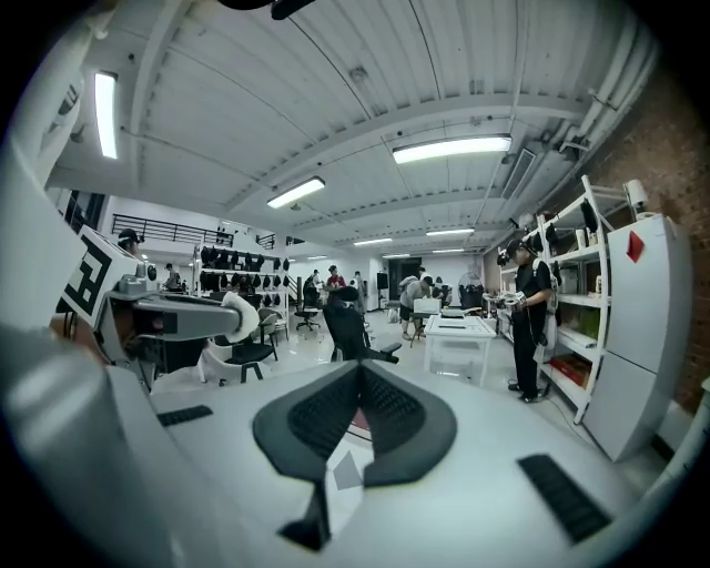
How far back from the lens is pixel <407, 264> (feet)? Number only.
17.3

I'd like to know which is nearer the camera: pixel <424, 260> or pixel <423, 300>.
pixel <423, 300>

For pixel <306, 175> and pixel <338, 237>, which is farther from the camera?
pixel <338, 237>

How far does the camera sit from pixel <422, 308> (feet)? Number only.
9.4

